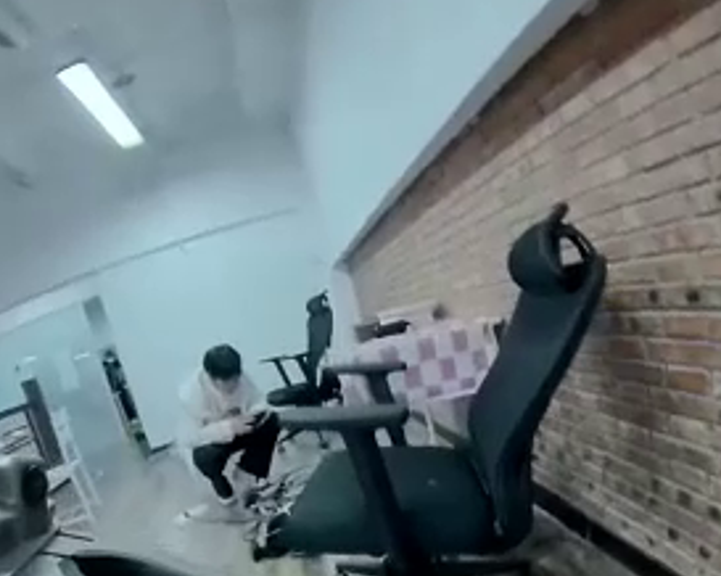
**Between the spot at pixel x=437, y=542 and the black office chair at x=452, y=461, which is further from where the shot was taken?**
black office chair at x=452, y=461

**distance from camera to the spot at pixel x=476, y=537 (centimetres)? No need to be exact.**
72

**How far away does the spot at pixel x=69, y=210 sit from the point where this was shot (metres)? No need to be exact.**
3.67

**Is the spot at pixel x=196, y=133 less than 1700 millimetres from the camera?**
No

